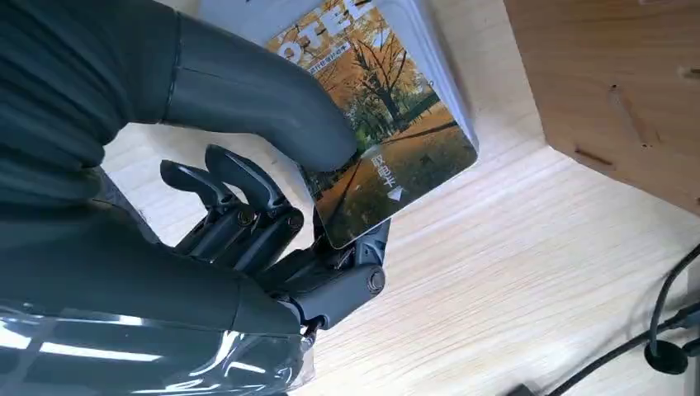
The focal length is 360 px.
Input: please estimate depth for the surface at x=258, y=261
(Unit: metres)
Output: 0.141 m, roughly.
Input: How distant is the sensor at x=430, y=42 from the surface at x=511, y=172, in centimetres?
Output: Somewhere around 9.1 cm.
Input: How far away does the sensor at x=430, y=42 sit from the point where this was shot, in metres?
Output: That's 0.171 m.
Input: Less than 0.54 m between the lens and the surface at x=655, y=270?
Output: yep
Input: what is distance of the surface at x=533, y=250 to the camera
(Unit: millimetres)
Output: Depth: 239 mm.
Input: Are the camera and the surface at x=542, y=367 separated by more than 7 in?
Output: yep
